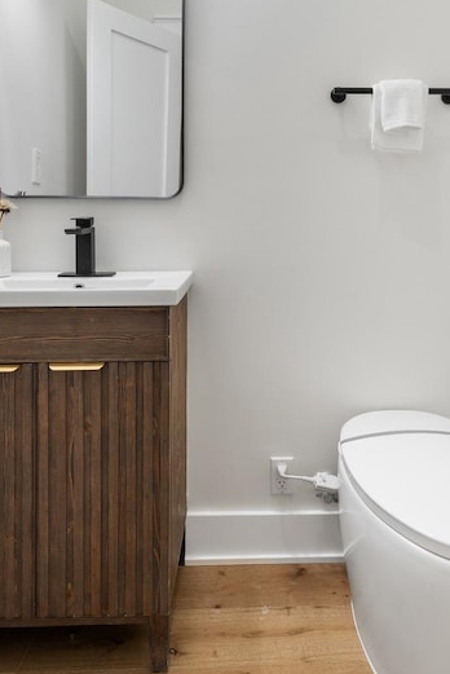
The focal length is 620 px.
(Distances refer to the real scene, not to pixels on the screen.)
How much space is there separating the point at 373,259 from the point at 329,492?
679 millimetres

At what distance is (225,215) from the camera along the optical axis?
178cm

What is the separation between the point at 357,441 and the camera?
1.59 metres

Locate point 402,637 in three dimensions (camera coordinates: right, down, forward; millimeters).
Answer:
(346, 567, 1276)

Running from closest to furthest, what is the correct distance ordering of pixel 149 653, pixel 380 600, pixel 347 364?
pixel 380 600 → pixel 149 653 → pixel 347 364

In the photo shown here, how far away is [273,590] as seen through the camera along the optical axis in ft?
5.86

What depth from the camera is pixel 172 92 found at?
1.71 meters

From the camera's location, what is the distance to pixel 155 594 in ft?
4.70

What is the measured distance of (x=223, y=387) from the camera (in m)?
1.87

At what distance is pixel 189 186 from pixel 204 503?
93 cm

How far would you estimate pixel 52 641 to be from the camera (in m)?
1.62

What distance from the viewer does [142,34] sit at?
169cm

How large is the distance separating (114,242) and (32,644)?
1013 mm

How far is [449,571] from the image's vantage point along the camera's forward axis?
1.14 m

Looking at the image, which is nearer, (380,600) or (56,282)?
(380,600)

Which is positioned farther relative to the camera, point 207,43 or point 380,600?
point 207,43

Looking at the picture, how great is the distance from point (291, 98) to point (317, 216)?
1.16ft

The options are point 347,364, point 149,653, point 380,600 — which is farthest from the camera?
point 347,364

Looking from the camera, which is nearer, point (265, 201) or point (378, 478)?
point (378, 478)

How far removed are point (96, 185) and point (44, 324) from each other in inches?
22.8

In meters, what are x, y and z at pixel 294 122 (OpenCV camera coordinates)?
(0.20, -0.63, 1.73)

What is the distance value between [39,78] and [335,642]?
1.66 m

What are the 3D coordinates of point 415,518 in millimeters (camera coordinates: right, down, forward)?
(362, 333, 1212)
